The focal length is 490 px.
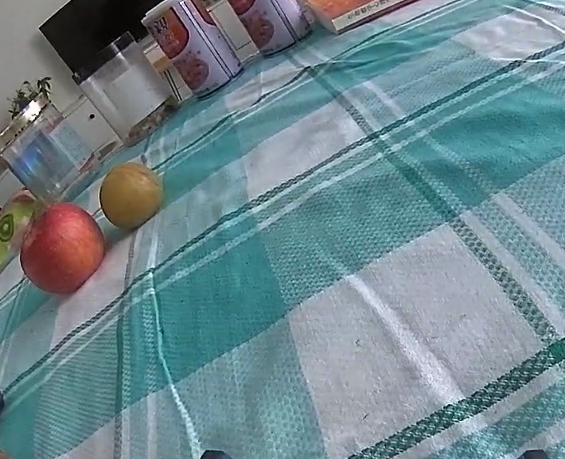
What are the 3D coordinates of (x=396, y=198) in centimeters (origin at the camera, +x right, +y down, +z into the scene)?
(5.2, -1.5, 22.0)

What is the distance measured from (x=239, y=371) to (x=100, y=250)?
206 mm

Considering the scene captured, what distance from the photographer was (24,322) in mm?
382

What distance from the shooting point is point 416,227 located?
0.651 feet

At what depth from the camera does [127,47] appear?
519 millimetres

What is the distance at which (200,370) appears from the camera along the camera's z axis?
206 millimetres

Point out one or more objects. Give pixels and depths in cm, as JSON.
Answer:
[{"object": "apple", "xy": [60, 258], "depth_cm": 32.7}]

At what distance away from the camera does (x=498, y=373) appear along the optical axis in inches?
5.15

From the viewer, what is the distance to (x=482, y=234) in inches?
6.96

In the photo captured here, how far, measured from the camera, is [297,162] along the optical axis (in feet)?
0.962

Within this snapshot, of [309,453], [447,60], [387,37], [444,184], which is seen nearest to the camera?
[309,453]

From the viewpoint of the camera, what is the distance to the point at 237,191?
308 mm

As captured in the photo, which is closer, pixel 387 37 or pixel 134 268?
pixel 134 268

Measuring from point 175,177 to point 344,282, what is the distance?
0.237m

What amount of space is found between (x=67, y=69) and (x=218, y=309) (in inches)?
118.12

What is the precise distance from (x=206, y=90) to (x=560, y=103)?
396 millimetres

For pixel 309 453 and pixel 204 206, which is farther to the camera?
pixel 204 206

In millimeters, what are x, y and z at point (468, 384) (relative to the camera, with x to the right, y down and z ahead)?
(56, 46, 134)
